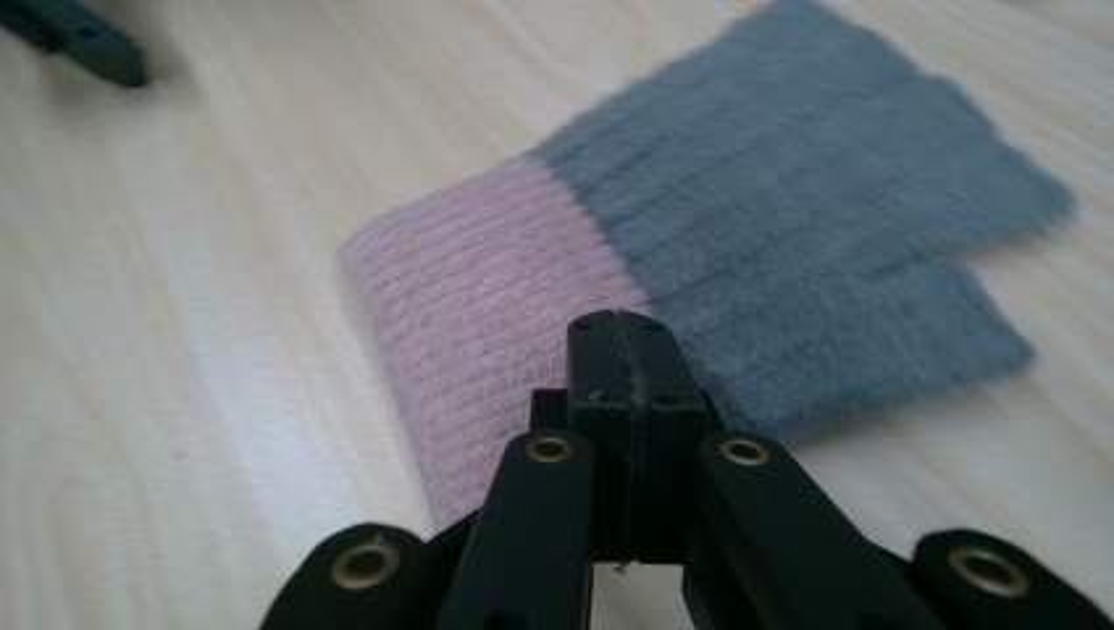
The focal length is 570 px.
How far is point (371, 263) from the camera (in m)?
0.139
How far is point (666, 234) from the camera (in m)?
0.122
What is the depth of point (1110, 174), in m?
0.135
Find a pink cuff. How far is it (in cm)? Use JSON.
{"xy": [487, 303], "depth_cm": 11.4}
